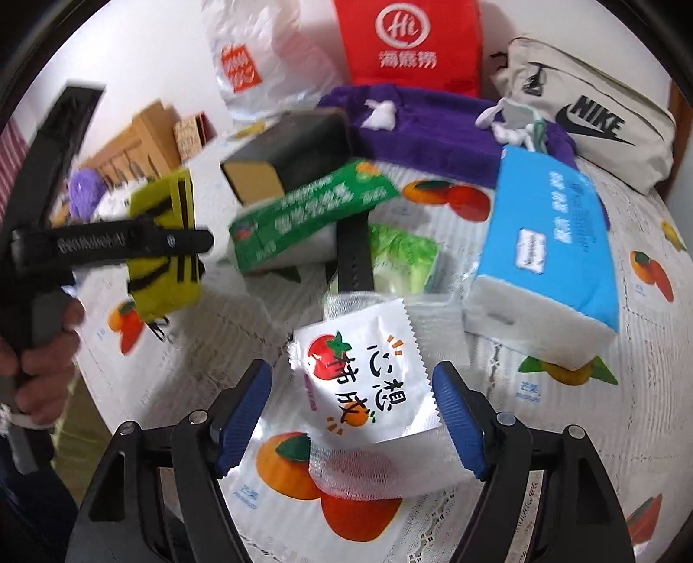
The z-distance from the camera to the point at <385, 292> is 14 centimeters.
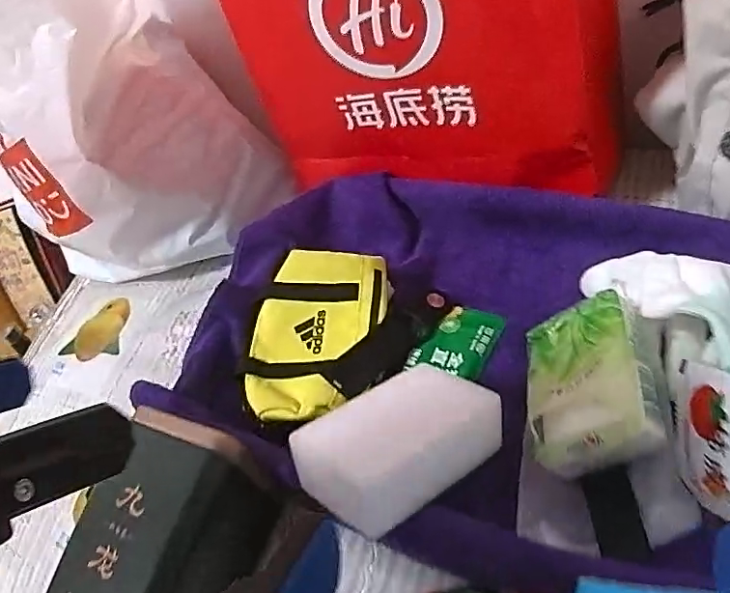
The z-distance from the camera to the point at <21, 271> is 83 centimeters.
